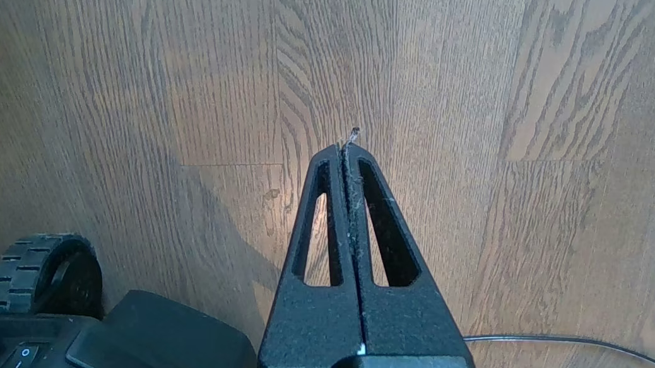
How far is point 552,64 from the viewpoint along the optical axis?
1.395 ft

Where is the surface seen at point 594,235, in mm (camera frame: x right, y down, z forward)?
(334, 64, 523)

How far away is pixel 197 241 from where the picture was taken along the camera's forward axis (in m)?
0.513

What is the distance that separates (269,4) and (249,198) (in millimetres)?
219

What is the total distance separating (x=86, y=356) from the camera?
0.336m

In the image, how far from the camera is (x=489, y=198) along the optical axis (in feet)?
1.609

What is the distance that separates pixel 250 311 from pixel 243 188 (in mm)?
191

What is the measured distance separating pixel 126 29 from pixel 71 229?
26.8cm

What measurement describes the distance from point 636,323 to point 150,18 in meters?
0.739

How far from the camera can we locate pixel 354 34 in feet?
1.334

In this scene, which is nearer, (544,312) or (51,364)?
(51,364)

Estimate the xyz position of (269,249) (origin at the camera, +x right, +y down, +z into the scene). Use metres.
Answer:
(-0.075, 0.084, 0.520)

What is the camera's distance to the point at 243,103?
43.6 cm

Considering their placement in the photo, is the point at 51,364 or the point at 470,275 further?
the point at 470,275

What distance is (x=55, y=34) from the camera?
0.400 m

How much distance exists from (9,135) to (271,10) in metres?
0.337

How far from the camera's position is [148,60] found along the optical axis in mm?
414

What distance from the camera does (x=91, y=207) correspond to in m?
0.490

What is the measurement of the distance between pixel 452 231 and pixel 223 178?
0.286 meters

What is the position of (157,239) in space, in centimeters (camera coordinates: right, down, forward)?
(-21.8, 7.1, 51.1)
